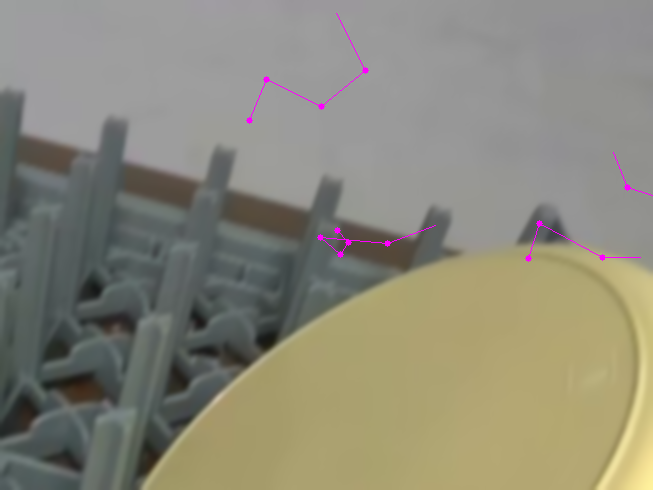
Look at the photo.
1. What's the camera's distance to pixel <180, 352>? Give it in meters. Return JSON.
{"result_m": 0.396}
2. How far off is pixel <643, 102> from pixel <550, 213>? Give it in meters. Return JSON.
{"result_m": 0.181}
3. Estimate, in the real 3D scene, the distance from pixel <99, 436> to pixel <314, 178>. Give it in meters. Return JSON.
{"result_m": 0.403}
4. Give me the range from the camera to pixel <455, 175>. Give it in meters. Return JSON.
{"result_m": 0.616}
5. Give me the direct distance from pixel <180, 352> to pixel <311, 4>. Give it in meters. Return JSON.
{"result_m": 0.269}
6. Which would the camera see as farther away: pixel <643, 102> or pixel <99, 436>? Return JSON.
{"result": "pixel <643, 102>"}
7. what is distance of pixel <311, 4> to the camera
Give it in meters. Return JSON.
{"result_m": 0.571}
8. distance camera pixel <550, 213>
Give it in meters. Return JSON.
{"result_m": 0.456}
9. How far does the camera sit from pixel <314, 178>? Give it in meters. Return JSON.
{"result_m": 0.617}
